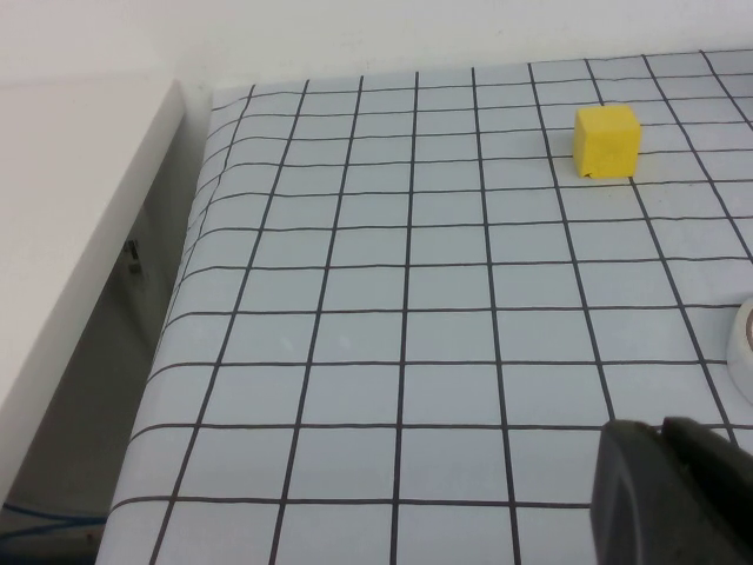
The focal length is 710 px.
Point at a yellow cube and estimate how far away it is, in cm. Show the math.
Pixel: (607, 130)
Edges: (606, 106), (606, 177)
Size in the image = 177 − 106 = 71 px
Physical size ≈ 4.8 cm
Distance = focal length × physical size ÷ size in the image = 710 × 4.8 ÷ 71 = 48.0 cm
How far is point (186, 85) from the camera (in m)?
0.68
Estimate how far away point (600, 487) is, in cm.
11.5
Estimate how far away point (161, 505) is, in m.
0.32
